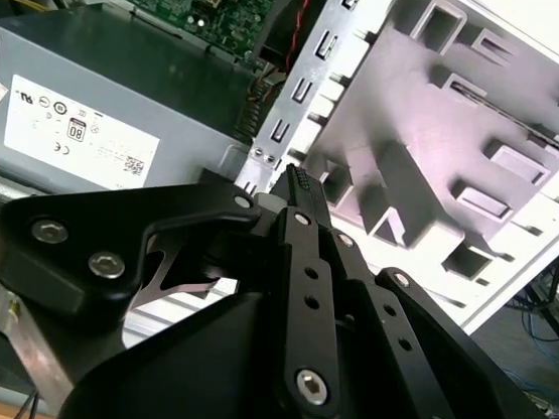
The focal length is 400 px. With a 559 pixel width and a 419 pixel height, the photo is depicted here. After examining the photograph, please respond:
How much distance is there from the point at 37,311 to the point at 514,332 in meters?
1.90

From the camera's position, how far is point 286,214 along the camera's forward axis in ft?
0.40

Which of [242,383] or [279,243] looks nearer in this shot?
[242,383]

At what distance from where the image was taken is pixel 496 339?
164.1cm

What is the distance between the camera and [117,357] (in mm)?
63

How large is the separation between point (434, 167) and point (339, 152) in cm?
9.1

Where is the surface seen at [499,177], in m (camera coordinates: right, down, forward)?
(0.209, -0.030, 0.384)

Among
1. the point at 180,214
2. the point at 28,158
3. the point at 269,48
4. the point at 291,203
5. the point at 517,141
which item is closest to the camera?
the point at 180,214

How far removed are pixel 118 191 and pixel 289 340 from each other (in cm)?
5.5

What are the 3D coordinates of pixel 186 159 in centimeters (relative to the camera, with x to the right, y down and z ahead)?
(-5.1, -2.7, 21.7)

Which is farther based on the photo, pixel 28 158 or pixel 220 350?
pixel 28 158

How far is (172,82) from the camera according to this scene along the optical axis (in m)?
0.24

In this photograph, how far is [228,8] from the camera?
30.6cm

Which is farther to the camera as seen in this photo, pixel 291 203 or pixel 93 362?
pixel 291 203

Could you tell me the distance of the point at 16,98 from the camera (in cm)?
20.1

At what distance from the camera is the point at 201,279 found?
0.11m

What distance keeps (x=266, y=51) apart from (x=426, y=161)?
0.24m

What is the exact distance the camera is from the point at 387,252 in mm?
440

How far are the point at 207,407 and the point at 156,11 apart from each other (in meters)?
0.32

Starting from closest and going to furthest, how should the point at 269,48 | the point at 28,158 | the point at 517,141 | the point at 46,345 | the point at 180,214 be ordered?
the point at 46,345
the point at 180,214
the point at 269,48
the point at 28,158
the point at 517,141

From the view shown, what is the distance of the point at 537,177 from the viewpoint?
373 mm

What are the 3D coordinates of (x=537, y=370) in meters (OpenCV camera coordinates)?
(1.126, 0.703, 1.743)

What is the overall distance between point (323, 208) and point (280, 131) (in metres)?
0.06
